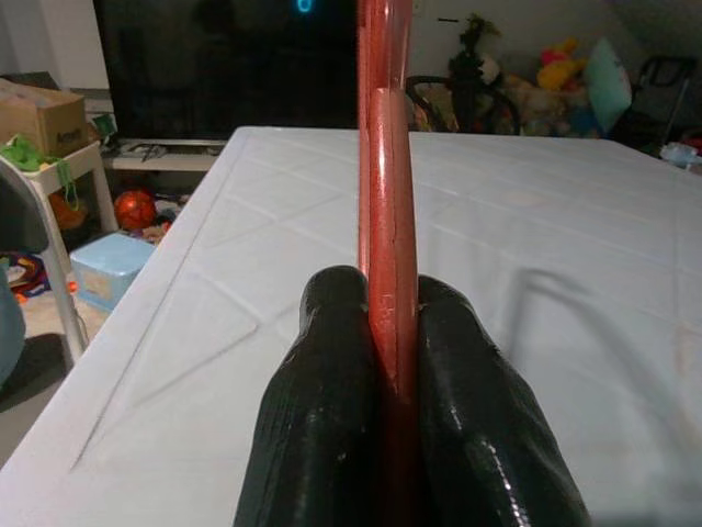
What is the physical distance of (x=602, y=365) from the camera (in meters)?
0.27

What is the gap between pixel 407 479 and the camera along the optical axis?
0.216 ft

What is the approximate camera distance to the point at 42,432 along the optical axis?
0.658 ft

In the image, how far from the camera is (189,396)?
224mm

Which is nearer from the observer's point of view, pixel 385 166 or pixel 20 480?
pixel 385 166

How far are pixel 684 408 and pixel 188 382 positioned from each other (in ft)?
0.87

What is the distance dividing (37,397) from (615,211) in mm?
811

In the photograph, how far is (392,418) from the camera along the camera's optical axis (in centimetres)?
6.8

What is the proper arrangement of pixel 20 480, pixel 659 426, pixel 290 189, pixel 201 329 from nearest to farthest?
pixel 20 480 → pixel 659 426 → pixel 201 329 → pixel 290 189

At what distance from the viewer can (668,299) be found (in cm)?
34.7

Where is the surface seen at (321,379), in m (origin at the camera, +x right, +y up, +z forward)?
(-0.004, -0.016, 0.060)

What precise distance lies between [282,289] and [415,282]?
0.25m

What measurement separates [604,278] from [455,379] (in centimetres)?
36.5

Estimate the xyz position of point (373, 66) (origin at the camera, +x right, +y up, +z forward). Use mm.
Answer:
(5, 47, 108)

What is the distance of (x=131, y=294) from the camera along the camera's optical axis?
0.999 feet

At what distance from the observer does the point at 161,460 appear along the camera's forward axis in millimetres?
190

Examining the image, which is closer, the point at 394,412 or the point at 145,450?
the point at 394,412

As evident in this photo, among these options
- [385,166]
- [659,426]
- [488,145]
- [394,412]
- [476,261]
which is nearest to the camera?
[394,412]

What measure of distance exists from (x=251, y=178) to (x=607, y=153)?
67.5 centimetres

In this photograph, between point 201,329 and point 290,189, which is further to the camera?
point 290,189

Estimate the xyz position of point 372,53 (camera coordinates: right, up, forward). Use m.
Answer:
(0.004, 0.050, 0.108)

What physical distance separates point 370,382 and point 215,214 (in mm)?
409

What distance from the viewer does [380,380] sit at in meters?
0.07
